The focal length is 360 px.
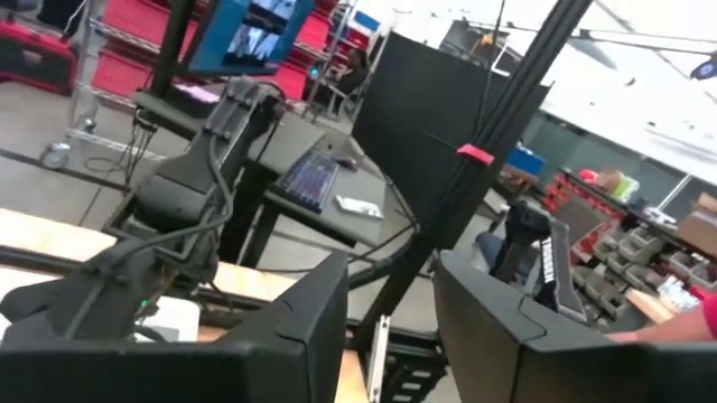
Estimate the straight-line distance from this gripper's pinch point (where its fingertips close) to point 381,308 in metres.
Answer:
0.611

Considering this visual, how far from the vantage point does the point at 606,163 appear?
14.989 ft

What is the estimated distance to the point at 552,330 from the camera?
0.061m

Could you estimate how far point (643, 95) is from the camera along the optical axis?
440.2 cm

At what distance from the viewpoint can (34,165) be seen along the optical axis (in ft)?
6.406

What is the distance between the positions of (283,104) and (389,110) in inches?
147.24

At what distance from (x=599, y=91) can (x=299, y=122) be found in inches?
189.14

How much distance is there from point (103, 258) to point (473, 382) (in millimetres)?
301

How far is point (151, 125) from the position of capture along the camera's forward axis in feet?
3.406

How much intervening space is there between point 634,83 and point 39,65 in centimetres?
600.4

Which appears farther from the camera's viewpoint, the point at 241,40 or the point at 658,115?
the point at 658,115

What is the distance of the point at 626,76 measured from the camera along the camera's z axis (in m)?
4.501

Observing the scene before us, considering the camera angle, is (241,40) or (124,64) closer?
(241,40)

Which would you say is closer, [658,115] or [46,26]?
[46,26]

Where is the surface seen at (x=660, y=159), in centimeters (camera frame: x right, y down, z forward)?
(358.0, -55.0, 429.7)

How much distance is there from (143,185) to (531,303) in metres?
0.380

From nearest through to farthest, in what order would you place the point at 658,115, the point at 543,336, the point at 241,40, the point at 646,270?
the point at 543,336 → the point at 241,40 → the point at 646,270 → the point at 658,115

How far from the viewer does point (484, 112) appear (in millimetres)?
598

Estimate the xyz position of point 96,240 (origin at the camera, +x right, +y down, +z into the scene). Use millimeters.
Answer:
(-489, 64, 664)

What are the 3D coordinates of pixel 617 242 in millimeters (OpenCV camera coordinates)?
(2089, 301, 2928)

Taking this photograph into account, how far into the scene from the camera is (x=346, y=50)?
4212 mm

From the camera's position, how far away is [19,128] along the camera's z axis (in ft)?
7.048

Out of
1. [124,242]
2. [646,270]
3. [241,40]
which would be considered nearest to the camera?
[124,242]

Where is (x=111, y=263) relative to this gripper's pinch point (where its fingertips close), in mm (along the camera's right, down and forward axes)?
(-204, 26, 169)

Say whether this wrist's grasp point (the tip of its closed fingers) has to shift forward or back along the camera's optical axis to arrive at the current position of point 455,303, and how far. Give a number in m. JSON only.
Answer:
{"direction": "back", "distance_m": 0.019}

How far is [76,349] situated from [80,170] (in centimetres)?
257.5

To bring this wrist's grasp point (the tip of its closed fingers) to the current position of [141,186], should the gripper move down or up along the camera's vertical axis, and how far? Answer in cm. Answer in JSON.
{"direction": "up", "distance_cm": 3.8}
